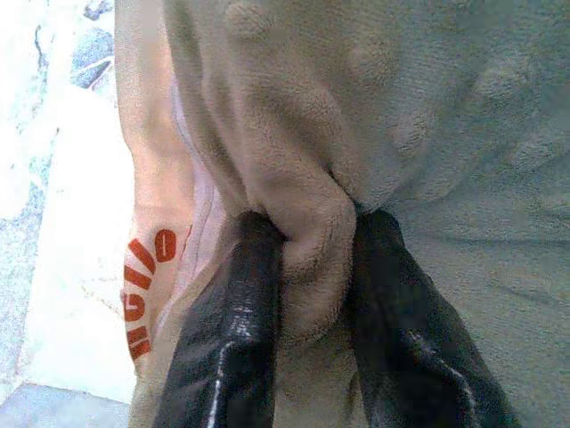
How far back from the lens is the spot at pixel [266, 129]?
[A] 17.0 cm [B] 10.9 cm [C] 7.0 cm
[C]
is the spot at pixel [375, 237] nearer to camera compared to the spot at pixel [18, 229]
[A] Yes [B] No
[A]
The spot at pixel [118, 202]: more than 20 cm from the lens or not?
[A] Yes [B] No
[A]
